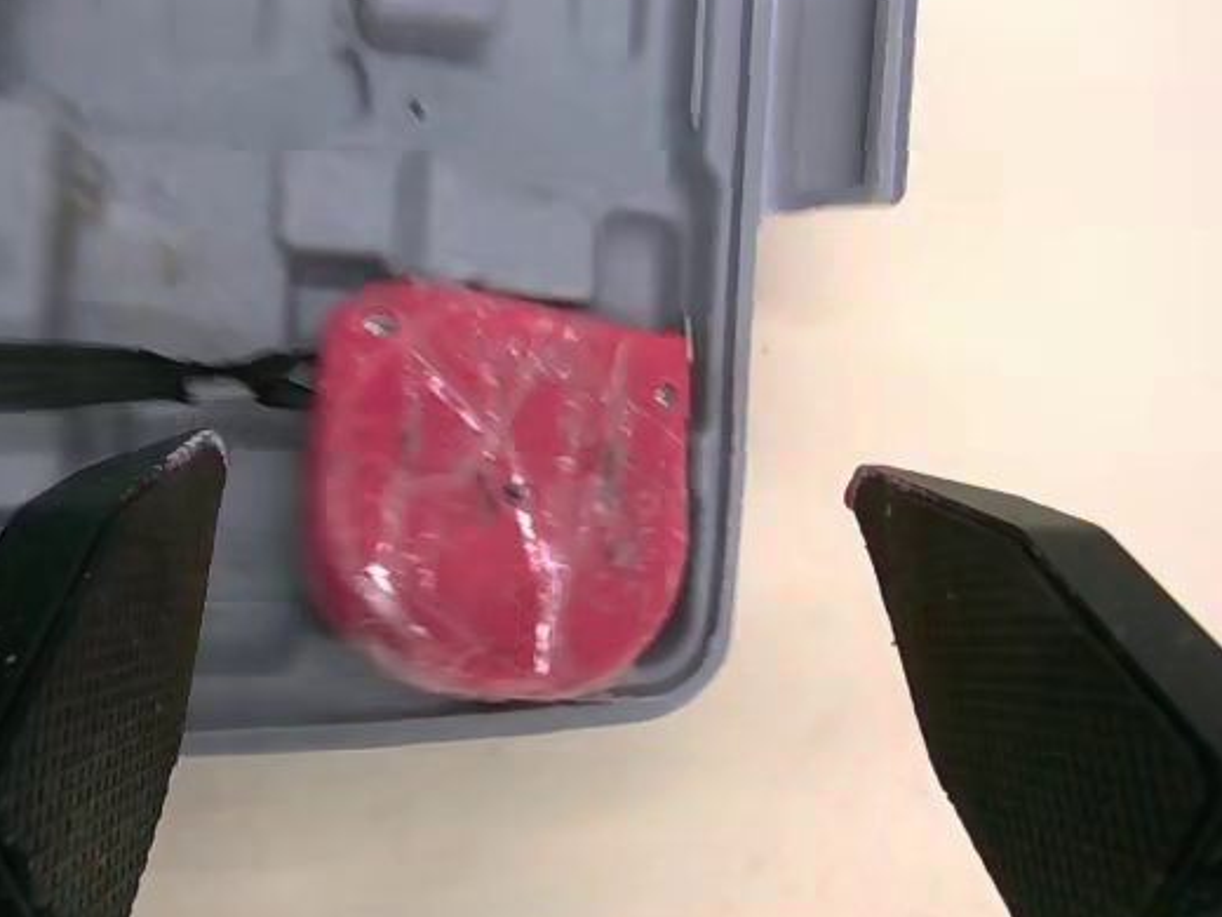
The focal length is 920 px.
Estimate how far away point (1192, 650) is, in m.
0.06
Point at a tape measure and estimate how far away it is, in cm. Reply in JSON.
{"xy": [501, 520], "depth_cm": 12.9}
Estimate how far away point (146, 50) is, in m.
0.13
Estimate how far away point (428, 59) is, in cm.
13.8
